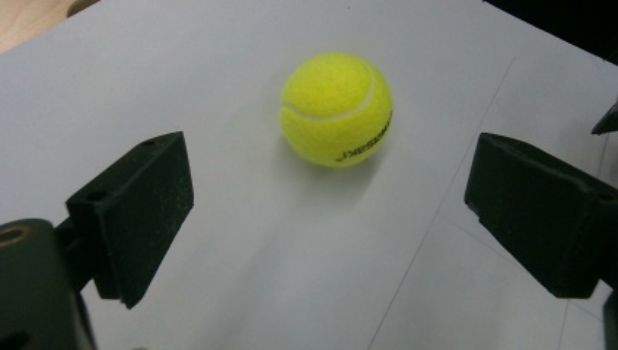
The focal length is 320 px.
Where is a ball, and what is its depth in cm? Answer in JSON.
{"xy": [337, 110], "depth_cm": 15.9}
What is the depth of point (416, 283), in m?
0.183
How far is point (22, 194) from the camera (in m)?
0.173
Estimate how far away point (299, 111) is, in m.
0.166
